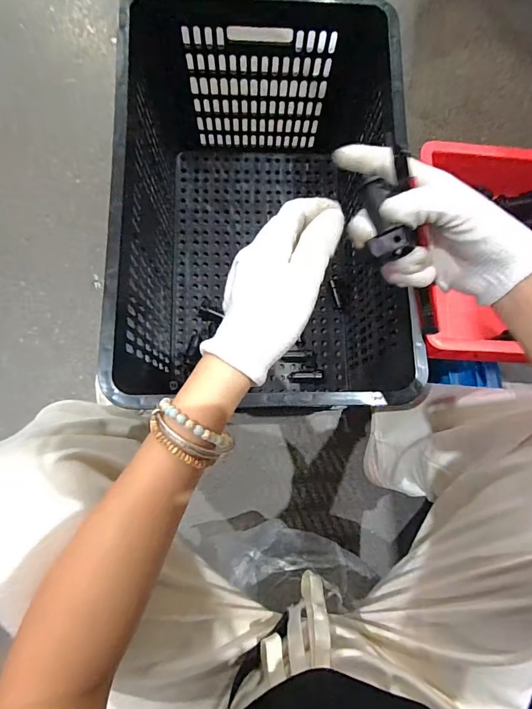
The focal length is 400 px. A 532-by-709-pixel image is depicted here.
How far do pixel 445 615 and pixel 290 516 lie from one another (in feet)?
1.218

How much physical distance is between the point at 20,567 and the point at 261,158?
2.586 ft

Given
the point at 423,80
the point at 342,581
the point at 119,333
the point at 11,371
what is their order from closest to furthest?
the point at 119,333
the point at 342,581
the point at 11,371
the point at 423,80

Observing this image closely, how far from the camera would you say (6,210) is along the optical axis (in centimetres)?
78.4

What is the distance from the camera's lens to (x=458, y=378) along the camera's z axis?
0.641 meters

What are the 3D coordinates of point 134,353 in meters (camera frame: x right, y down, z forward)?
(-0.169, -0.001, 0.514)

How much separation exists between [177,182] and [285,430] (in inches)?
20.87

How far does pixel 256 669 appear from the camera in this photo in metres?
0.394

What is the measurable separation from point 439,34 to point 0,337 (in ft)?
3.754

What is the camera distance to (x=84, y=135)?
836mm

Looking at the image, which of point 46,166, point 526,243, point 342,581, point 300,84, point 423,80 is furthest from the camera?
point 423,80

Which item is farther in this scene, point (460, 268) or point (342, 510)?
point (342, 510)

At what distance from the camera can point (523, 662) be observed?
13.25 inches

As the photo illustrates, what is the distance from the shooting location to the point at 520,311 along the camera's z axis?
0.271 meters

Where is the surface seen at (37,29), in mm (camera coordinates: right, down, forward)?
(-497, -709, 870)

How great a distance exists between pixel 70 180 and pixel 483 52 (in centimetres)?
95.7

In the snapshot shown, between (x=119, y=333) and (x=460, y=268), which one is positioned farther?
(x=119, y=333)

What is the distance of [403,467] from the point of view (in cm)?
58.2

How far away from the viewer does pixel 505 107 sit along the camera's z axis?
855mm

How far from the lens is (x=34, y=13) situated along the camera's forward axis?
0.875 m

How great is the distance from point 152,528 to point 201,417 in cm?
7.1

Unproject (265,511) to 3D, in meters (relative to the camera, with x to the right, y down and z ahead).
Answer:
(-0.001, 0.281, 0.717)
